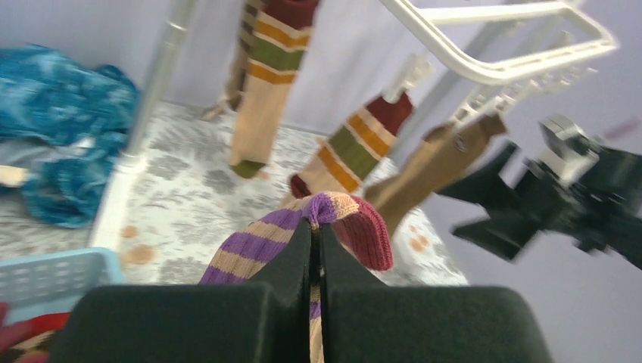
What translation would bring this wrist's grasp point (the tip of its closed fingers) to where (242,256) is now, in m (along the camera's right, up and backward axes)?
(-0.035, -0.015, -0.003)

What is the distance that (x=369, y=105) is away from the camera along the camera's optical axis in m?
0.36

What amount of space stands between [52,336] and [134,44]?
0.49m

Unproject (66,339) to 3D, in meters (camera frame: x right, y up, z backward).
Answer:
(-0.024, -0.015, -0.030)

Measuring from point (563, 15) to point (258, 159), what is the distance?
502mm

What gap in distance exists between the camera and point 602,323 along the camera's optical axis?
2.099 feet

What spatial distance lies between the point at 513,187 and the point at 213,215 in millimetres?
450

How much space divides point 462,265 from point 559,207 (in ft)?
1.70

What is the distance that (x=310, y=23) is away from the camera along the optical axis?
41.7cm

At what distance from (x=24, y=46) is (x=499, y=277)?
1.03m

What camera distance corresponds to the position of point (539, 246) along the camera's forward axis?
2.399ft

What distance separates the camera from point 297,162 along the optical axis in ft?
2.47

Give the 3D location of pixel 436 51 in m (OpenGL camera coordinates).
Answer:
(0.102, 0.121, -0.291)

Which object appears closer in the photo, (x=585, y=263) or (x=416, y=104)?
(x=585, y=263)

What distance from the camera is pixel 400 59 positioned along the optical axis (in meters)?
0.83

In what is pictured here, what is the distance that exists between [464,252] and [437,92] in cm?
46.6

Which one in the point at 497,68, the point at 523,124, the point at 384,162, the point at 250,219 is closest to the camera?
the point at 497,68

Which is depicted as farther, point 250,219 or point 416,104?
point 416,104

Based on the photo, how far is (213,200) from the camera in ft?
1.82

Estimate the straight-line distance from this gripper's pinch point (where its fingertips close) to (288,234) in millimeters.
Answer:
14

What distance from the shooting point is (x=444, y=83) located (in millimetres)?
941

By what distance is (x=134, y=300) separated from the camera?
3.3 centimetres

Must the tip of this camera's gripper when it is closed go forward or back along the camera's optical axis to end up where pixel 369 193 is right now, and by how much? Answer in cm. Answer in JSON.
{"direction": "forward", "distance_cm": 26.6}

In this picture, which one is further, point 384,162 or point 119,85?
point 384,162

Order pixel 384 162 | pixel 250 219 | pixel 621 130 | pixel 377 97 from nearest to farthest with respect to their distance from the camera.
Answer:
pixel 377 97 < pixel 250 219 < pixel 621 130 < pixel 384 162

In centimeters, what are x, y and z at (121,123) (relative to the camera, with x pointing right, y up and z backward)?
(-30.2, 9.3, -48.5)

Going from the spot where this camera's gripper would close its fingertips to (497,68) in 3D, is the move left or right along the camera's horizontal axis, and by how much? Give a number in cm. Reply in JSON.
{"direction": "right", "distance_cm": 16.0}
